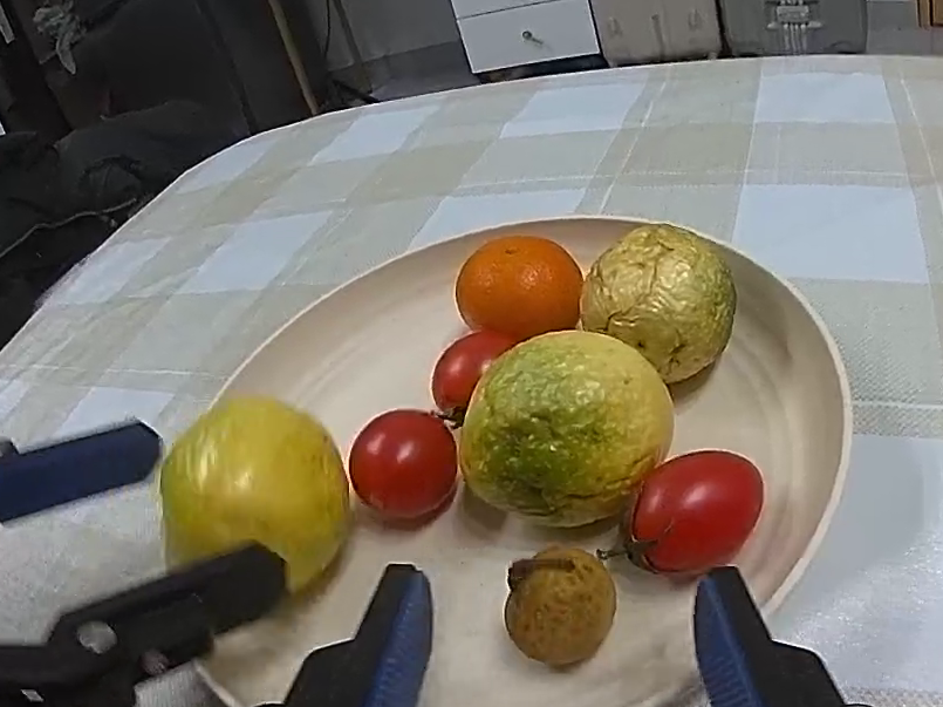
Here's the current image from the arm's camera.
Prompt: Tell me whether the big yellow fruit at (254, 488) is left or right of the small brown fruit at (561, 607) in the image. Answer in JSON.
Response: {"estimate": "left"}

Prompt: Fingers open to 0.06 meters. Is the small brown fruit at (561, 607) narrow enough for them? Answer in JSON.
Response: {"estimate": true}

Prompt: Pretend the robot grabs the big yellow fruit at (254, 488) and brings it to the cream plate at (811, 353). Does the gripper carry it left or right in the frame? Answer in JSON.
Response: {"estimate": "right"}

Prompt: Considering only the image's vertical axis, to reach the cream plate at (811, 353), which way does the big yellow fruit at (254, 488) need to move? Answer in JSON.
Response: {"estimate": "up"}

Prompt: Down or up in the picture: which way must the cream plate at (811, 353) go to end up at the small brown fruit at (561, 607)? Answer in JSON.
Response: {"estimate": "down"}

